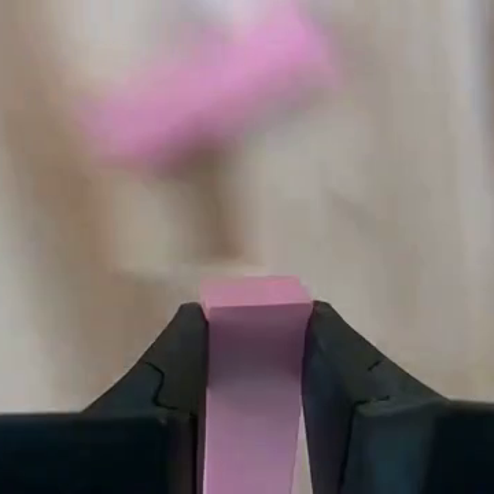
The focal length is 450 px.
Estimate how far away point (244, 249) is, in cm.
16.0
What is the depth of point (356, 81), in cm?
14.9
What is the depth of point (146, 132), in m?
0.150
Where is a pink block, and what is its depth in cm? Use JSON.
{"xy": [202, 95], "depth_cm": 14.8}
